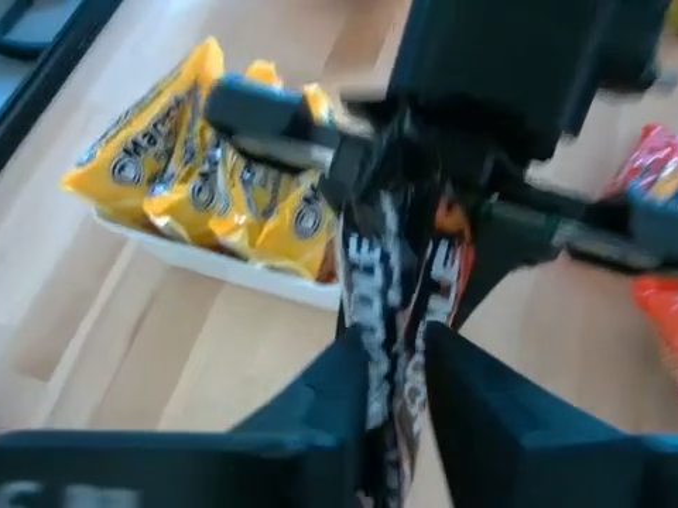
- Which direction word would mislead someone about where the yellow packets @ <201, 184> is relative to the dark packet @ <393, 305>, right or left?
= right
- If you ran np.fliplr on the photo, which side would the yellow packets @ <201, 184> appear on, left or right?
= right
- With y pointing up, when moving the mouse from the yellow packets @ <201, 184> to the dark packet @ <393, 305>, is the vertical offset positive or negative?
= negative
